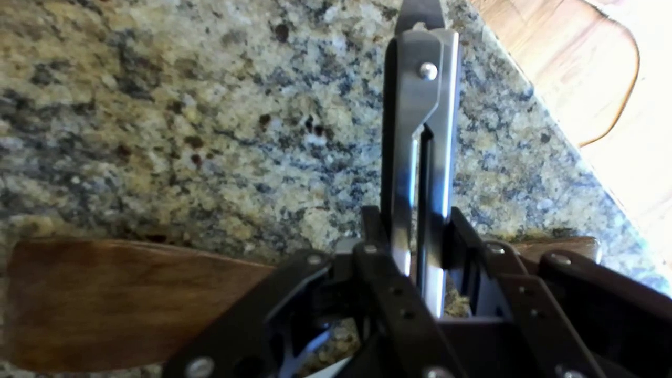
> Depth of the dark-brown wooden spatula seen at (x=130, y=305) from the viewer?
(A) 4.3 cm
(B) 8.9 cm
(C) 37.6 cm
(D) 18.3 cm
(D) 18.3 cm
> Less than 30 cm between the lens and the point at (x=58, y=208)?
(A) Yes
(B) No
(A) Yes
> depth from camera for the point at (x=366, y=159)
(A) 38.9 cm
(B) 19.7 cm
(B) 19.7 cm
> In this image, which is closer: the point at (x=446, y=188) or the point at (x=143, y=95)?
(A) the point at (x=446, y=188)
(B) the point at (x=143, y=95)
(A) the point at (x=446, y=188)
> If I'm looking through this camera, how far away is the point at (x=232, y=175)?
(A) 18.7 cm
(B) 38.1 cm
(A) 18.7 cm
